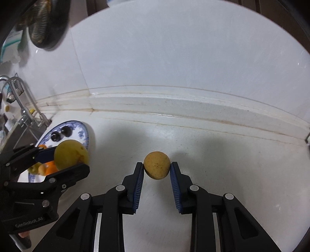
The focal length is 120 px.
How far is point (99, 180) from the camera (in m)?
0.169
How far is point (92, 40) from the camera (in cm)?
16.3
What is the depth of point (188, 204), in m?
0.065
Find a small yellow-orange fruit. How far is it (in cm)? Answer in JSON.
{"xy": [157, 164], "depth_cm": 11.0}
